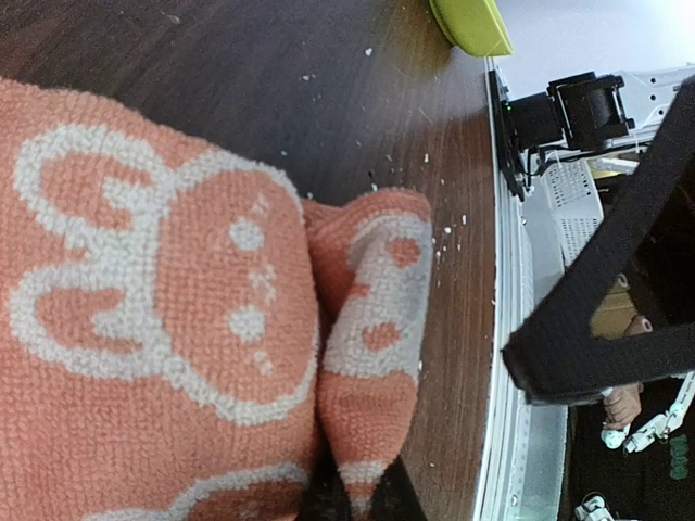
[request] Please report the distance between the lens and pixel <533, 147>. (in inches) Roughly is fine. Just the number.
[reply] 16
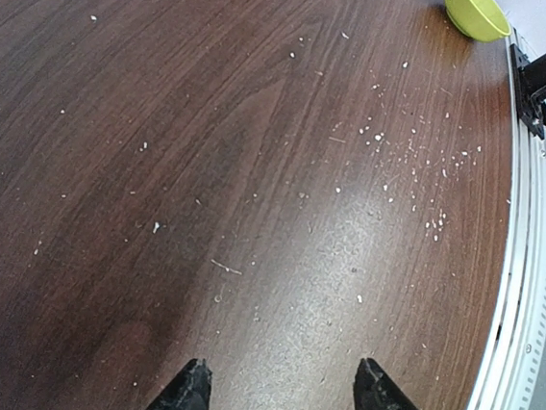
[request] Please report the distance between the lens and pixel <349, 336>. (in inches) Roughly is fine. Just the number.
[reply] 7
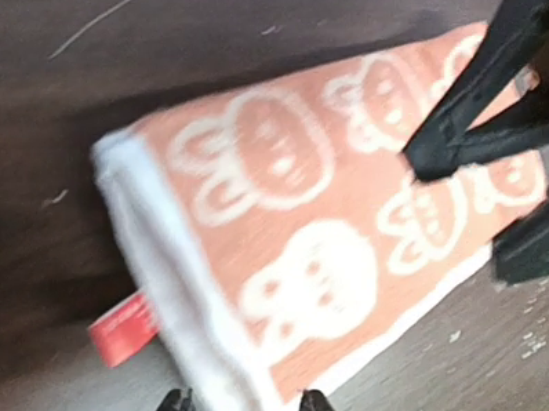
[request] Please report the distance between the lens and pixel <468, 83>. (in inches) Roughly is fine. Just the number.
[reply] 5
